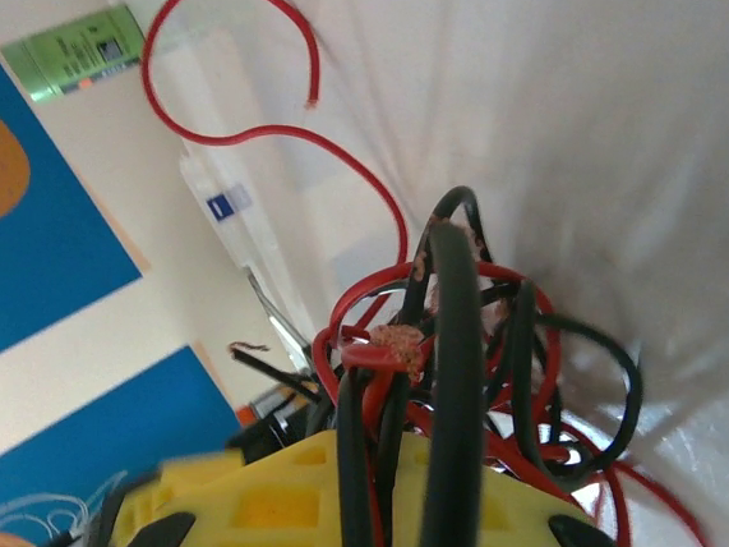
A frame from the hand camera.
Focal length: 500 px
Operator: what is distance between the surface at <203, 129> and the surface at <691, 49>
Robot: approx. 16.6 inches
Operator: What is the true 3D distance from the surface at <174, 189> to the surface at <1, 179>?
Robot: approx. 7.4 inches
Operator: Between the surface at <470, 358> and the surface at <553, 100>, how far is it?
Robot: approx. 2.4 inches
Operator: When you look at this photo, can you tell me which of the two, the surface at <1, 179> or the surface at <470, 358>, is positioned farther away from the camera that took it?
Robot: the surface at <1, 179>
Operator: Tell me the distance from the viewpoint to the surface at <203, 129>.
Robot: approx. 17.2 inches
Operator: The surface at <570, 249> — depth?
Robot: approx. 4.3 inches
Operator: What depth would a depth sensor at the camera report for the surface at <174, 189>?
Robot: approx. 26.1 inches
